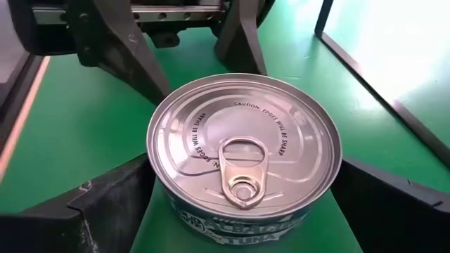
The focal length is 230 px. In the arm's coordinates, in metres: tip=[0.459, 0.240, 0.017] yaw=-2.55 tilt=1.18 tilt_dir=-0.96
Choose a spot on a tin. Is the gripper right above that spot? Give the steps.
Tin: pixel (242, 158)
Where the gripper would land: (247, 166)
Gap right in the picture: about -0.004 m
Gap up in the picture: about -0.007 m (measured parallel to the ground, though from here the point appears above the landing spot)
Picture right, in the arm's axes = (cos(yaw), sin(yaw)) = (cos(-2.55), sin(-2.55)) = (-0.830, -0.558)
Picture up, in the arm's axes = (-sin(yaw), cos(yaw)) = (0.558, -0.830)
Move = gap right * picture right + gap up * picture up = -0.004 * (-0.830, -0.558) + (-0.007) * (0.558, -0.830) = (-0.001, 0.008) m
Goal = tip + move = (0.459, 0.240) + (-0.001, 0.008) = (0.458, 0.248) m
Length of the move = sqrt((-0.001)^2 + 0.008^2) = 0.008 m
Lined up (within 0.02 m)? 0.008 < 0.02, so yes
